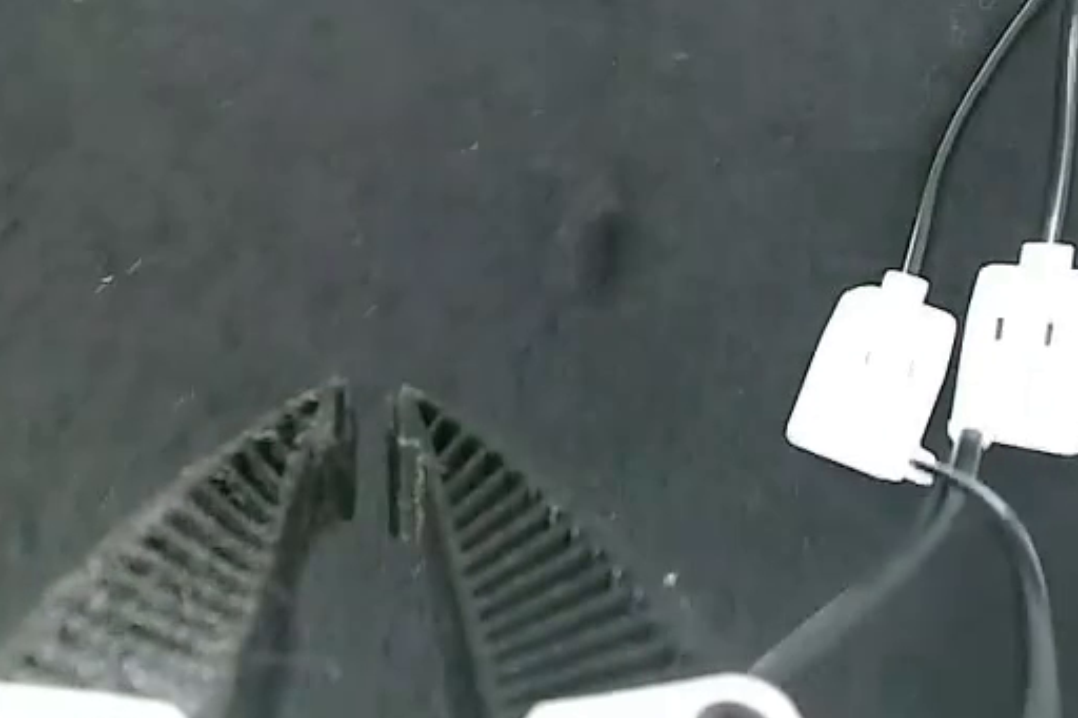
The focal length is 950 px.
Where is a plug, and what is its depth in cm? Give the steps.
Location: (872, 384)
Edges: (854, 467), (917, 278)
Apparent span = sqrt((917 - 854)^2 + (467 - 278)^2) = 199 px
Actual span ≈ 5.8 cm
Distance from the camera = focal length * actual span / apparent span = 950 * 5.8 / 199 = 27.7 cm
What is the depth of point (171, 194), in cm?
29.2
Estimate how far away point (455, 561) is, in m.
0.098
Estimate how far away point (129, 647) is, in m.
0.083
